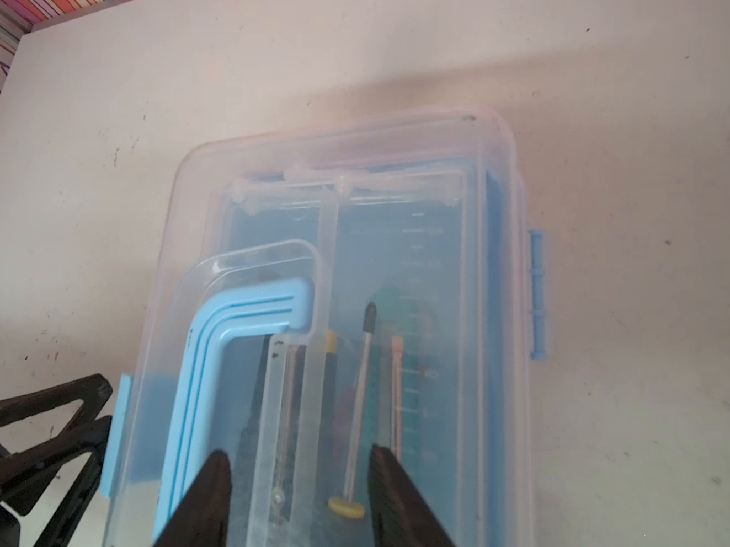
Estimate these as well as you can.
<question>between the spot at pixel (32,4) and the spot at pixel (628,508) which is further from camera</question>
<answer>the spot at pixel (32,4)</answer>
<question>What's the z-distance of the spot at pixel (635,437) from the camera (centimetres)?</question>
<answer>20.9 cm</answer>
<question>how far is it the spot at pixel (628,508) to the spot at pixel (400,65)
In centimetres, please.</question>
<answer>28.1 cm</answer>
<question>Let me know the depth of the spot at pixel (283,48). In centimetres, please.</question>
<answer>32.4 cm</answer>
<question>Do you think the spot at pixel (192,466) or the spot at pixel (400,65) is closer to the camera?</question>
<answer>the spot at pixel (192,466)</answer>
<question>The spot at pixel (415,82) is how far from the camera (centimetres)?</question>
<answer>28.2 cm</answer>
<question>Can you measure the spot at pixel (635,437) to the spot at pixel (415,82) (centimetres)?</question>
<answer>23.6 cm</answer>
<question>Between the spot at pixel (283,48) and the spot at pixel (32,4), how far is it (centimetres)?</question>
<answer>49.4 cm</answer>
